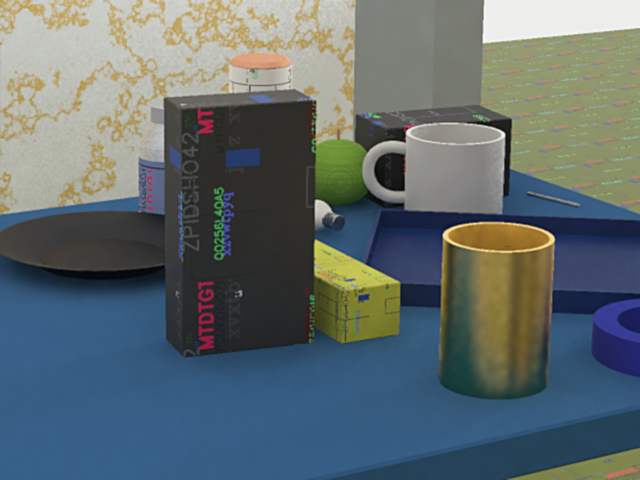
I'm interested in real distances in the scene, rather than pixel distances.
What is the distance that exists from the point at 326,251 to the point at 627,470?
189.3cm

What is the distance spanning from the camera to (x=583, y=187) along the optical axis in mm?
5060

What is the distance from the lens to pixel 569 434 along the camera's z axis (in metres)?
1.209

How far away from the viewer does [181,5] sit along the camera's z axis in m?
1.963

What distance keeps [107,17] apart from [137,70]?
65 millimetres

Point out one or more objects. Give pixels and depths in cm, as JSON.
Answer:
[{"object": "mug", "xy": [496, 310], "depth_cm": 122.6}, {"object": "box", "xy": [239, 220], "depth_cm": 130.1}]

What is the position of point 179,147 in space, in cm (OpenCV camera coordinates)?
(-9.2, -6.1, 127.7)

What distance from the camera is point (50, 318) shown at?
1.391 meters

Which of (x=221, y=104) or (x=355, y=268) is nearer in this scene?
(x=221, y=104)

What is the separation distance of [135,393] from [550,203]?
0.593 m

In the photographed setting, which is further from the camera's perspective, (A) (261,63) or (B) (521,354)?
(A) (261,63)

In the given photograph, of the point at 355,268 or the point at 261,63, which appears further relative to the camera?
the point at 261,63

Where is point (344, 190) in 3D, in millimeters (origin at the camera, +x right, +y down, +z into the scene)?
(21, -43, 1680)

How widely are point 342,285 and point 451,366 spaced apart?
0.126m

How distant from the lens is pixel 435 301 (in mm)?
1426

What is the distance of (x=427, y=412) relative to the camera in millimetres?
1219

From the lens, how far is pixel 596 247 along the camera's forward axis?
62.11 inches

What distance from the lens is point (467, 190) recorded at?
63.80 inches
